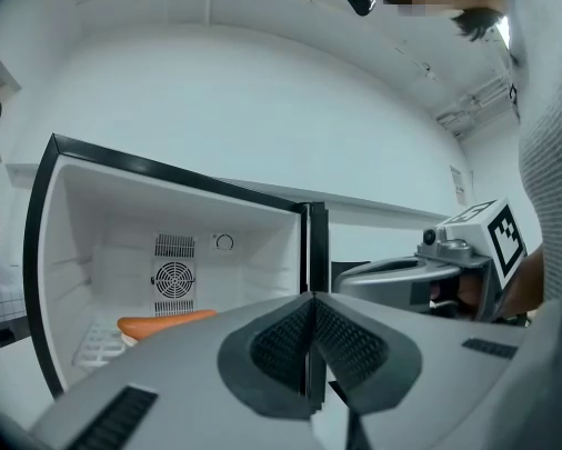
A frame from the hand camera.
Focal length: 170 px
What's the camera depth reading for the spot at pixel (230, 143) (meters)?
0.913m.
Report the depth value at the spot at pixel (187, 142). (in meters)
0.850m.
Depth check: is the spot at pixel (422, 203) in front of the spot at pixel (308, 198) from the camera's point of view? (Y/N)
N.
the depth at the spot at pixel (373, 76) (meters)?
1.350m.
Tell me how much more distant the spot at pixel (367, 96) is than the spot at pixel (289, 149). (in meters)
0.268m.
